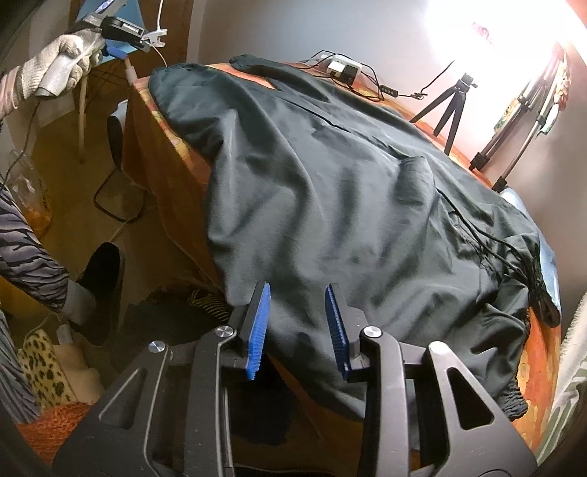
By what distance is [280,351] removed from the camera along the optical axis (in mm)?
114

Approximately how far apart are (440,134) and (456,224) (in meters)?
0.457

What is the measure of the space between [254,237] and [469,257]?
233mm

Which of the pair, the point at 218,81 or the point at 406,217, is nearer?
the point at 406,217

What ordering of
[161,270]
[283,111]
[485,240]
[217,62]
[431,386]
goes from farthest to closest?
[217,62] → [161,270] → [283,111] → [485,240] → [431,386]

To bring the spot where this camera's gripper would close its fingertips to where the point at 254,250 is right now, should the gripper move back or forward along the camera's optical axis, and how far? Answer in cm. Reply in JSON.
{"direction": "forward", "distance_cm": 2.4}

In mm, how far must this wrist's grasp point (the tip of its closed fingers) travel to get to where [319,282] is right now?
22

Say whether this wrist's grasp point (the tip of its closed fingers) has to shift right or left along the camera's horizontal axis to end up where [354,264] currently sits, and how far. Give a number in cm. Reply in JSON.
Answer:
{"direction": "right", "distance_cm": 4.3}

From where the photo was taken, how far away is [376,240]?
179 millimetres

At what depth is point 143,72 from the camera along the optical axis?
39.30 inches

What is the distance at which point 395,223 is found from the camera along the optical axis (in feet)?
0.636

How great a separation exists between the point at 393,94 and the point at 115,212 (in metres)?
0.892

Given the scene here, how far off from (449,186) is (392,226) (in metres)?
0.197

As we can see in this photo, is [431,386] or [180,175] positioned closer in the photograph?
[431,386]

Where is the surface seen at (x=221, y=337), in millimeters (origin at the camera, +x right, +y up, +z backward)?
(-26, -37, -72)

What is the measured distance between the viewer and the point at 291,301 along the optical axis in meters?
0.135

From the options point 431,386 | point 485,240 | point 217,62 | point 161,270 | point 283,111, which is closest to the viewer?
point 431,386

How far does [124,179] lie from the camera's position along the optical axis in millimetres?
601

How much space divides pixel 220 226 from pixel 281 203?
5.5cm

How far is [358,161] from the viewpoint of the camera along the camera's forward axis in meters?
0.244

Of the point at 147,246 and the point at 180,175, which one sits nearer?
the point at 180,175

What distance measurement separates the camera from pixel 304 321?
0.128m

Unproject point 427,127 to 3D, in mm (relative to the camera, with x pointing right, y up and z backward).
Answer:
(362, 290, -493)

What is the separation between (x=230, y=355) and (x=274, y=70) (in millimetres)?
505

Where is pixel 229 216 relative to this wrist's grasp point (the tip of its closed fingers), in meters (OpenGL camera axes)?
(-0.050, 0.049, -0.034)

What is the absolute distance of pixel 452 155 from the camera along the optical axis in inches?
17.04

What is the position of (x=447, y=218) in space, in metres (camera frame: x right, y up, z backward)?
(0.172, 0.017, -0.212)
